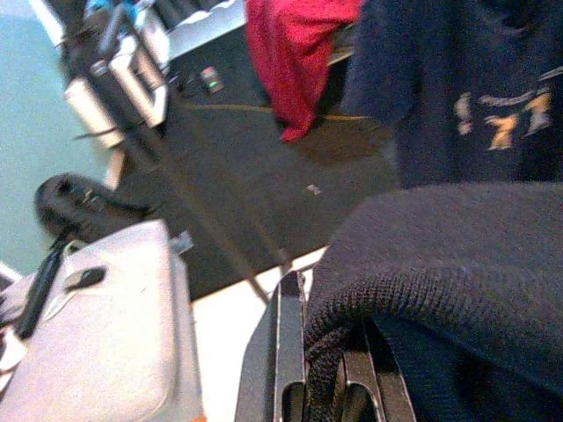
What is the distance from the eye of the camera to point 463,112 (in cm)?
49.4

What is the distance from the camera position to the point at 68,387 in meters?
0.713

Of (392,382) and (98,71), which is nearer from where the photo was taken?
(392,382)

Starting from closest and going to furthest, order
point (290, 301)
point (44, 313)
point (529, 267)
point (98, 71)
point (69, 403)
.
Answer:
point (529, 267)
point (290, 301)
point (98, 71)
point (69, 403)
point (44, 313)

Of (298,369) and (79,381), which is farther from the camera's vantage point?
(79,381)

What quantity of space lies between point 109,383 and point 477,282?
80.1cm

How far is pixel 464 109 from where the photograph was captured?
0.490m

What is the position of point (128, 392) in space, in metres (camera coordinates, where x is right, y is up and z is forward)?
(-0.291, -0.345, 0.672)

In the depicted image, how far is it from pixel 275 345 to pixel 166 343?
0.762 metres

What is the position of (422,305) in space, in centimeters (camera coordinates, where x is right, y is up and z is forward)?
(2.5, -1.7, 6.5)

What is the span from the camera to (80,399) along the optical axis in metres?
0.685

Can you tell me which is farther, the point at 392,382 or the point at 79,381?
the point at 79,381

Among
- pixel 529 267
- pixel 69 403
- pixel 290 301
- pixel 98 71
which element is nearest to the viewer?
pixel 529 267

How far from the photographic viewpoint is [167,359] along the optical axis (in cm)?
72.4

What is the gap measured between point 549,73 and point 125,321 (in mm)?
862

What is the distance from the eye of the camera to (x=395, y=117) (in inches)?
20.97

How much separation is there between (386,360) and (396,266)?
0.018m

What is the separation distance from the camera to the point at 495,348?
0.062m

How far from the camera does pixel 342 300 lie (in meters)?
0.071

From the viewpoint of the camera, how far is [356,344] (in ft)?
0.234

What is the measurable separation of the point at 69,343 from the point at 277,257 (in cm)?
54.5

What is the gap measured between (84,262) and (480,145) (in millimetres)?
989

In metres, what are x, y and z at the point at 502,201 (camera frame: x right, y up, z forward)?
(0.048, 0.002, 0.077)
